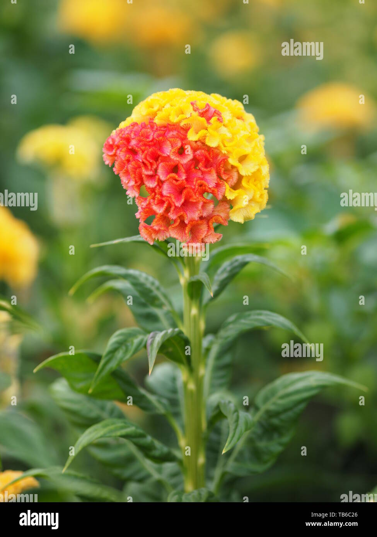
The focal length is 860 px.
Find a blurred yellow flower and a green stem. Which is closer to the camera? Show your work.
Blurred yellow flower: pixel (67, 147), depth ≈ 72.1 cm
Green stem: pixel (193, 384), depth ≈ 45.6 cm
Depths: 45.6 < 72.1
Answer: green stem
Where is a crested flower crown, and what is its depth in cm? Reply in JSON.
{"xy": [190, 164], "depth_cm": 40.3}
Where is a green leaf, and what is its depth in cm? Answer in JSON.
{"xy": [278, 418], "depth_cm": 45.6}
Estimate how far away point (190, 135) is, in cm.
40.2
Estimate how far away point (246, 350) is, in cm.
71.2
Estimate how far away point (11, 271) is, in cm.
62.0
